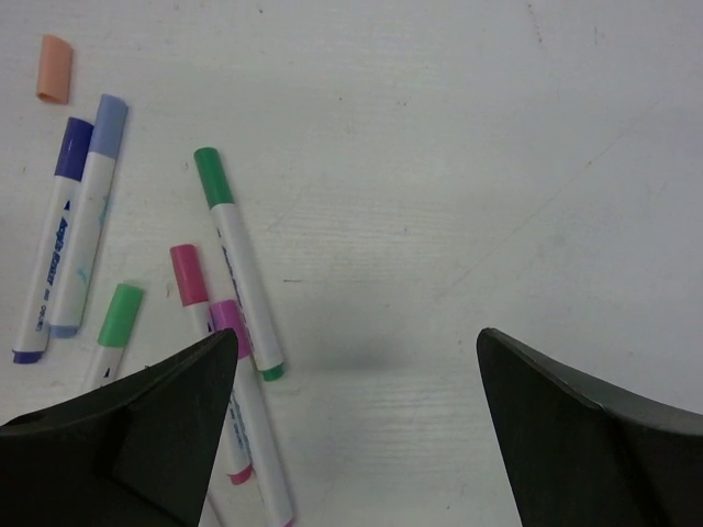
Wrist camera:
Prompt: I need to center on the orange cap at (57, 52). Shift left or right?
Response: That's left.

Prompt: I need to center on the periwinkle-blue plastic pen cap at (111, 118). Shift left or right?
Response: That's left.

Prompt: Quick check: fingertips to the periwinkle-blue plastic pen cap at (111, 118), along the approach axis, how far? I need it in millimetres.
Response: 114 millimetres from the fingertips.

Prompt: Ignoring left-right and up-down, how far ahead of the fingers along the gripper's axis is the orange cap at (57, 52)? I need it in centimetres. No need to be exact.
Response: The orange cap at (57, 52): 14 centimetres.

